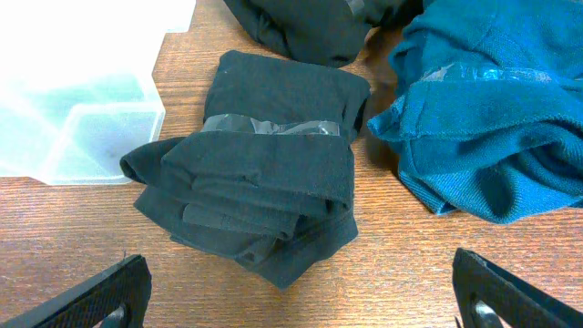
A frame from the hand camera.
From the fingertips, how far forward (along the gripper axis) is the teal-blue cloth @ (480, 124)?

About 7.9 cm

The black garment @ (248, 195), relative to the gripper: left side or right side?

Left

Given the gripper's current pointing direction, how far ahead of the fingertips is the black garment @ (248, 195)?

About 6.9 cm

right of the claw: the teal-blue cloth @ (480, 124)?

Yep

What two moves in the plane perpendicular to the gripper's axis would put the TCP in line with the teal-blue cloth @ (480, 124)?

Right: 10.1 cm, up: 2.5 cm

